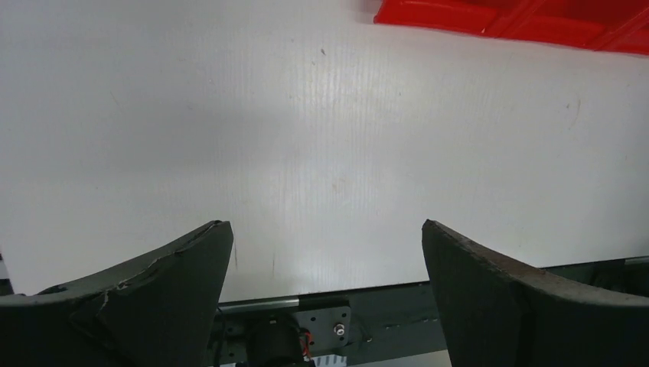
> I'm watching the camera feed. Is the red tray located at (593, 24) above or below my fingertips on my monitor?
above
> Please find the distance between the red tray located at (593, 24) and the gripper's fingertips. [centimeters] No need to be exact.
approximately 34 cm
